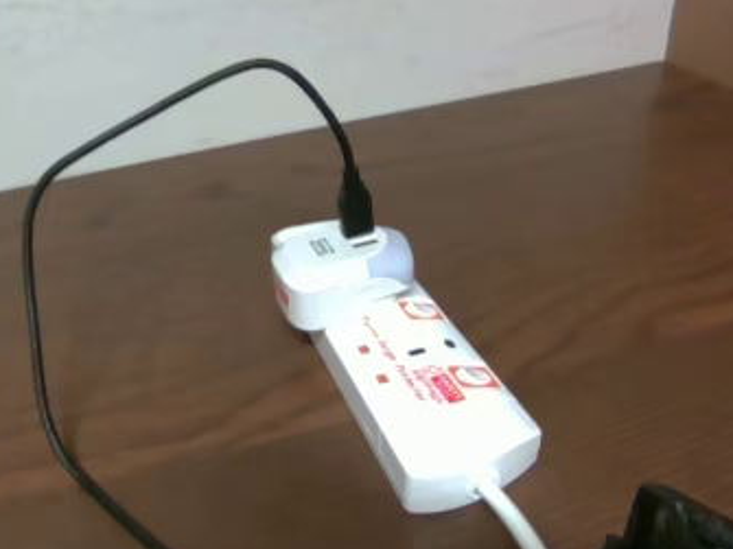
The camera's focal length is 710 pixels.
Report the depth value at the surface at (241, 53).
0.579 meters.

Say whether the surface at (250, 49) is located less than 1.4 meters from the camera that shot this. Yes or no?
Yes.

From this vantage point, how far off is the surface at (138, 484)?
0.297 meters.

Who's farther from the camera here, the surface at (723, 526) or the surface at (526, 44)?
The surface at (526, 44).

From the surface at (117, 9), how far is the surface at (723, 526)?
0.548 meters.

